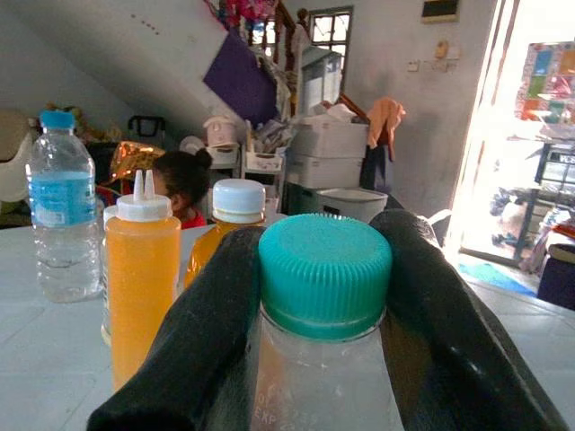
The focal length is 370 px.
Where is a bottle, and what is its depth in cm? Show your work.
Location: (60, 170)
Edges: (54, 111), (74, 300)
Apparent size = √((74 - 54)² + (300 - 111)²) = 190 px
Actual size ≈ 20.9 cm
Distance = focal length × actual size / apparent size = 370 × 20.9 / 190 = 40.7 cm
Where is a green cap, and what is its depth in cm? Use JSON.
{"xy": [326, 265], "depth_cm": 7.2}
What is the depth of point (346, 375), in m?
0.09
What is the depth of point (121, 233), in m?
0.24
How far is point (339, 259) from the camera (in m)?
0.07
